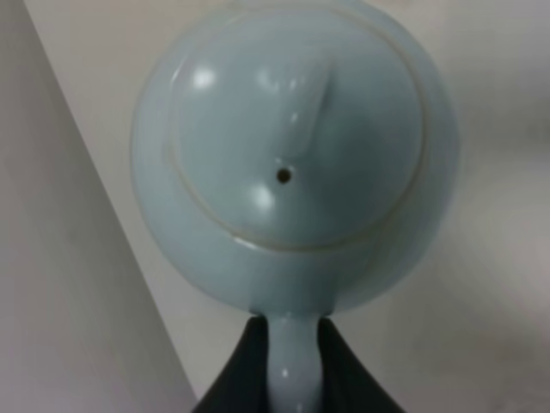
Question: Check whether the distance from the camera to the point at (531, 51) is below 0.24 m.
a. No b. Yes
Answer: b.

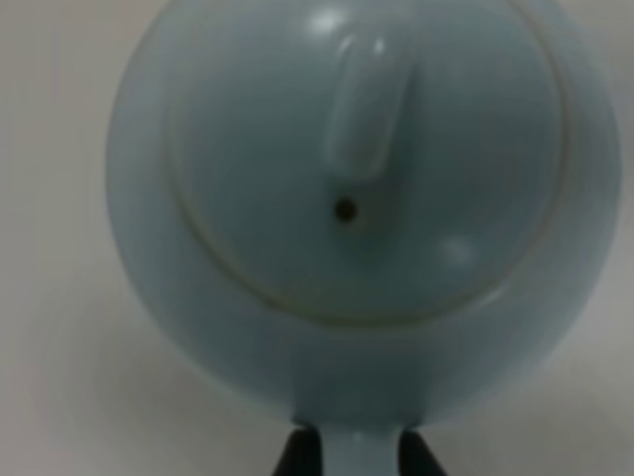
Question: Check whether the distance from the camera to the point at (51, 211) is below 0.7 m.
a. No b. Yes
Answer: b.

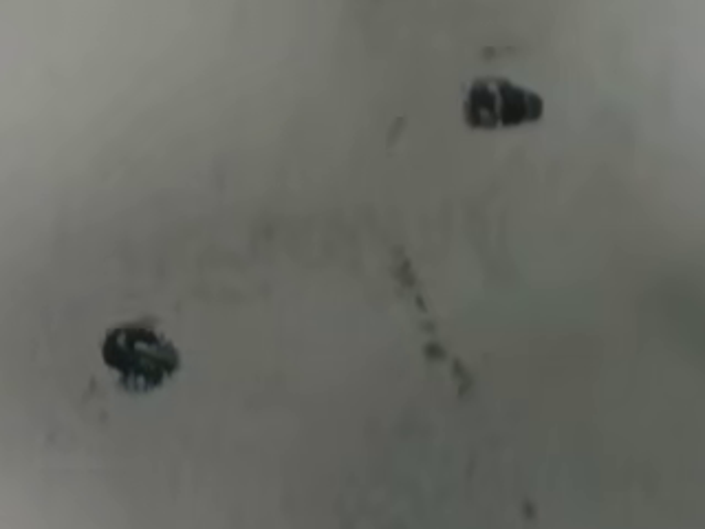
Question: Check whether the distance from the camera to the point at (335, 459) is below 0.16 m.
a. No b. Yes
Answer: a.

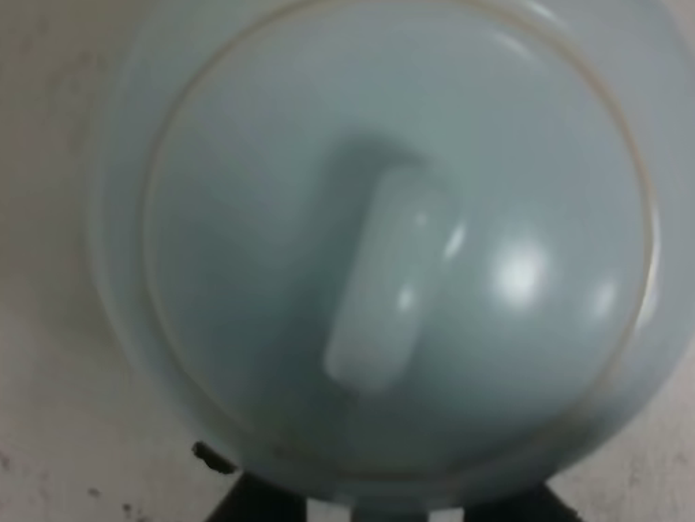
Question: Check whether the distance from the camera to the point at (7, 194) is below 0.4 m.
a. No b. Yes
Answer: b.

